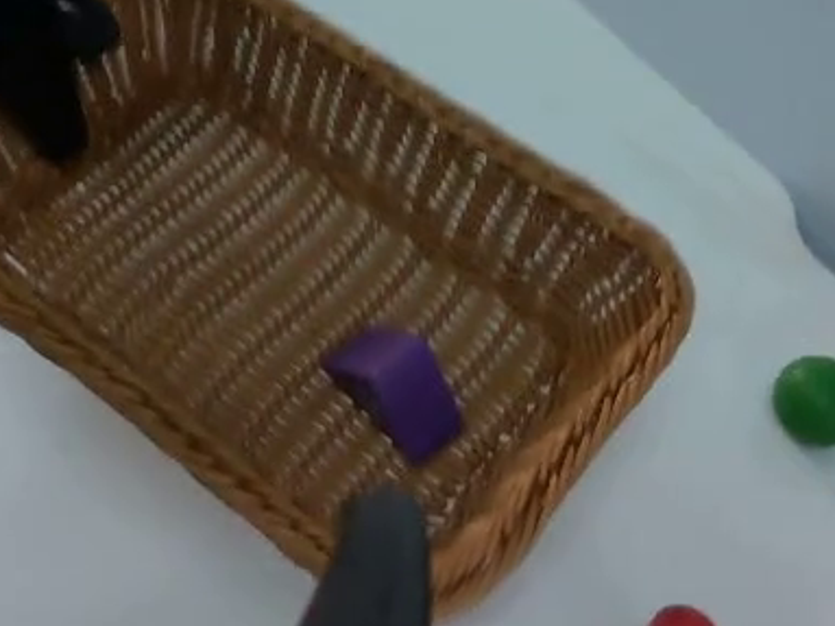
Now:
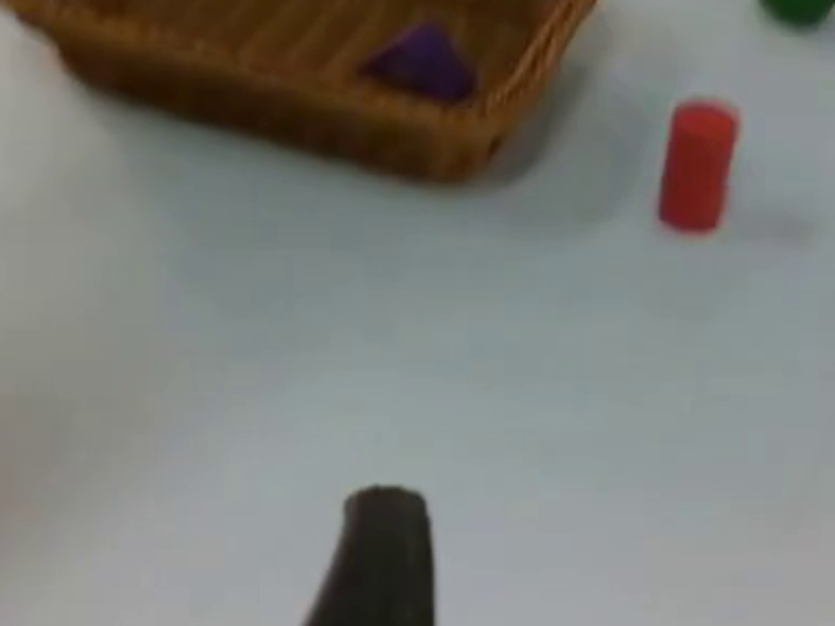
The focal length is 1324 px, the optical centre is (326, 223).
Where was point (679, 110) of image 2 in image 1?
[662, 615]
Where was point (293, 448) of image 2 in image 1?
out of view
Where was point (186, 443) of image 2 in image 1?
out of view
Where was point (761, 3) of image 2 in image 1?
[777, 406]
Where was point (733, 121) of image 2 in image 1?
out of view
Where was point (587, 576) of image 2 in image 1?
out of view
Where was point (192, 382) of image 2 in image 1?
out of view
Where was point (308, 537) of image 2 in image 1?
out of view
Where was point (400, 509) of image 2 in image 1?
on the gripper
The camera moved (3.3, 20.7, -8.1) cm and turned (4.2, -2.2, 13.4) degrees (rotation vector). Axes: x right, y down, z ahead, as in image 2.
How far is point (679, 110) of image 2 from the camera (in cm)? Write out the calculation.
Match in image 1: (662, 615)
Lens distortion: small
Corrected for the turn = (662, 615) rotated by (-4.2, 2.2, -13.4) degrees = (821, 629)
Shift in y = 629 - 110 = 519 px
Pixels from centre = 629 - 223 = 406 px
Depth = (focal length · move down - pixels from centre · move ahead) / shift = (1324 · 20.7 - 406 · (-8.1)) / 519 = (27406.8 - (-3288.6)) / 519 = 30695.4 / 519 = 59.1 cm
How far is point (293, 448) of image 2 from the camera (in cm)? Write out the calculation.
Match in image 1: out of view, so can't triangulate
Depth ≈ 52.8 cm
